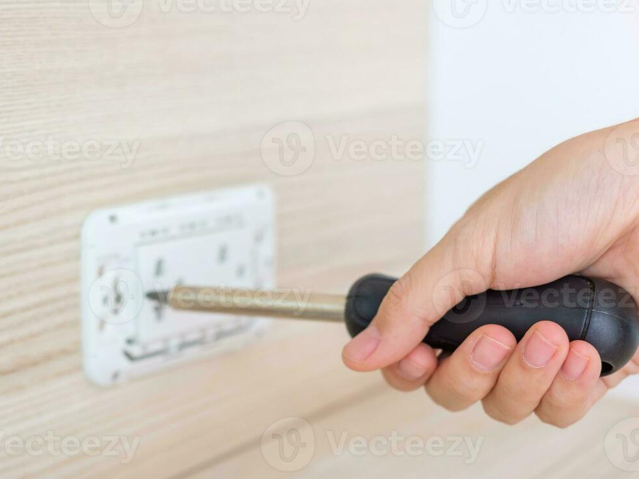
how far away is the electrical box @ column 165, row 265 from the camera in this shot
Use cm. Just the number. 62.6
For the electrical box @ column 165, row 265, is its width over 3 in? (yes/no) Yes.
